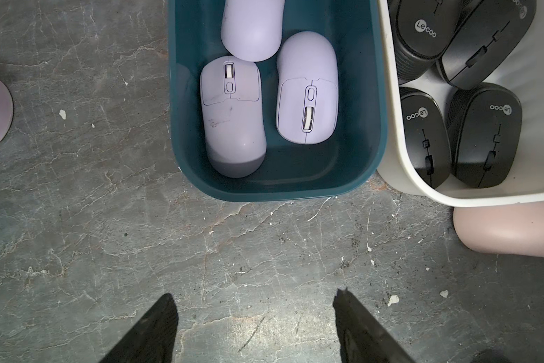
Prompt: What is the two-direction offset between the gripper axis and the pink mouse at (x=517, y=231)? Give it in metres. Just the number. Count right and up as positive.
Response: [0.23, -0.04]

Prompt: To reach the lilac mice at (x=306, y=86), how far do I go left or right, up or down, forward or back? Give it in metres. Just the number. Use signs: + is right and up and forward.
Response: [0.04, 0.06, 0.16]

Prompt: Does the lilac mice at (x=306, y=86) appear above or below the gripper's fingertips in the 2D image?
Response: above

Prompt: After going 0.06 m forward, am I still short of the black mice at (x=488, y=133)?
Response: yes

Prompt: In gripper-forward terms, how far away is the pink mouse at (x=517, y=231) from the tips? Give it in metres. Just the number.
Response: 0.10

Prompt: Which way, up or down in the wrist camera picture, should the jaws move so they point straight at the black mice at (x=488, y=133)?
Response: up

